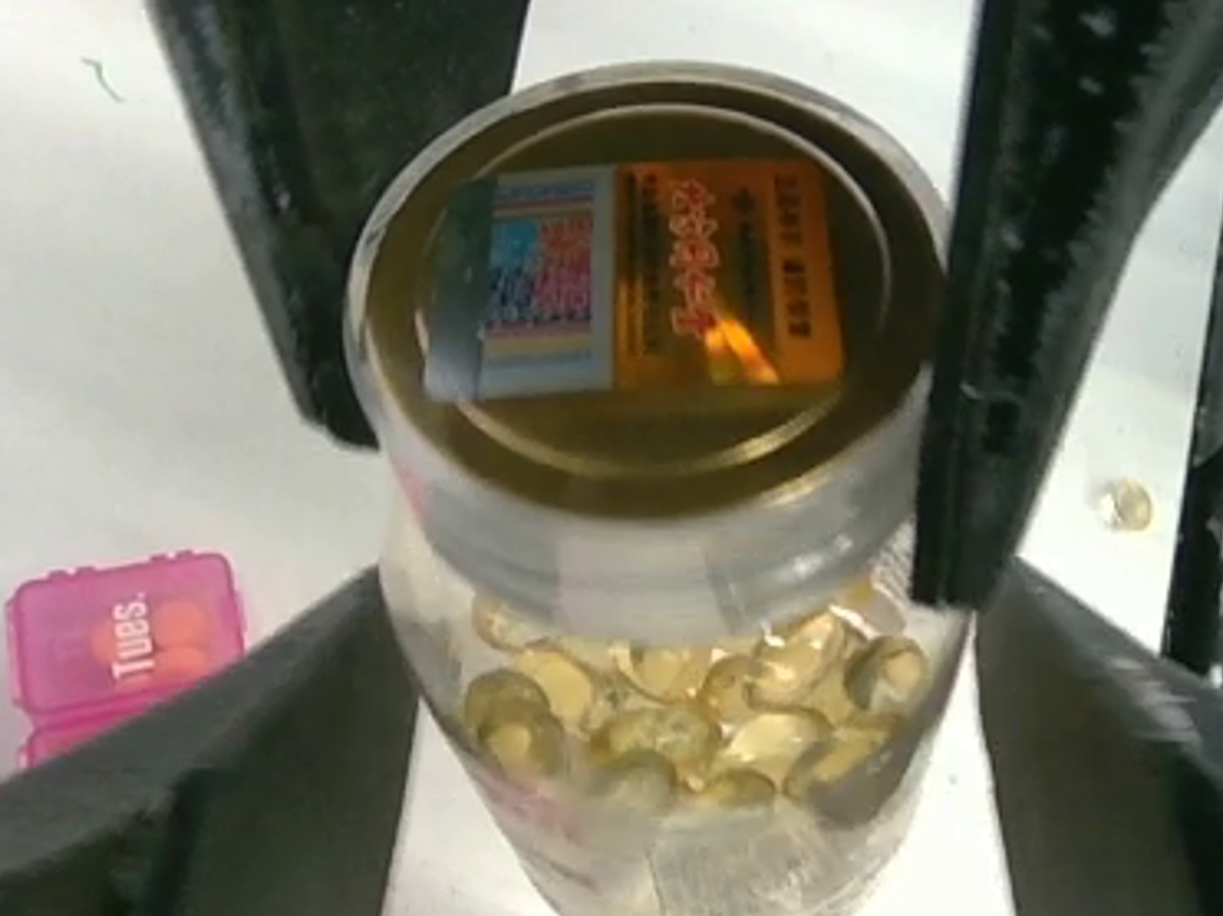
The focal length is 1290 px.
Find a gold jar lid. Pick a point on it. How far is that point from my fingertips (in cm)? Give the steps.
Where the fingertips would meet: at (694, 589), depth ≈ 14.9 cm
Gold jar lid: at (647, 291), depth ≈ 7.8 cm
Ahead = object depth − fingertip depth = 7.8 − 14.9 = -7.1 cm
Right of the fingertips ≈ -0.2 cm
Down from the fingertips ≈ -2.7 cm
Distance = √(ahead² + right² + down²) = √((-7.1)² + (-0.2)² + (-2.7)²) = 7.6 cm
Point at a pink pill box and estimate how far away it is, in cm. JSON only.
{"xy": [107, 640], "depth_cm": 23.3}
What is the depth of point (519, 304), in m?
0.078
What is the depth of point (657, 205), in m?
0.082
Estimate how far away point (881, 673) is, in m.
0.096
